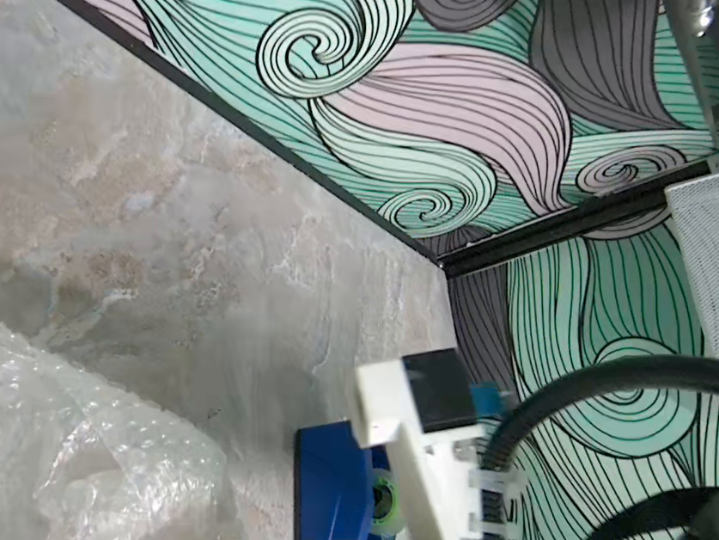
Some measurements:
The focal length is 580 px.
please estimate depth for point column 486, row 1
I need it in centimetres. 55.8 cm
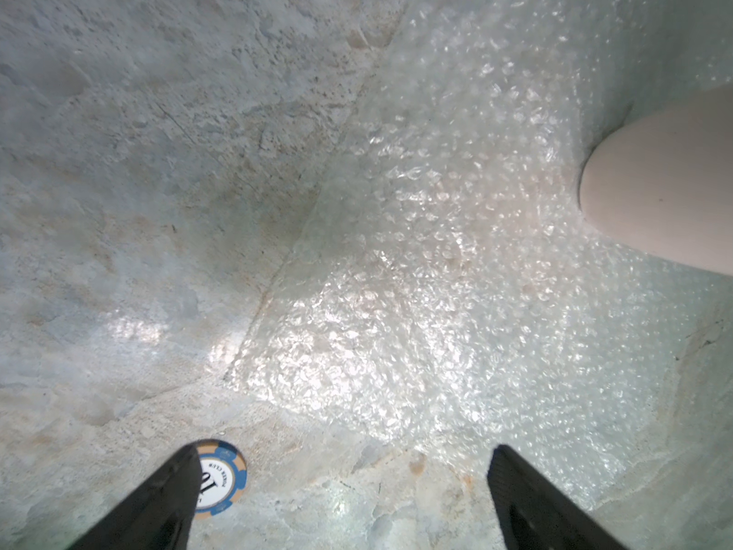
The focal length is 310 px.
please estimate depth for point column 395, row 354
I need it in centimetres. 17.1 cm
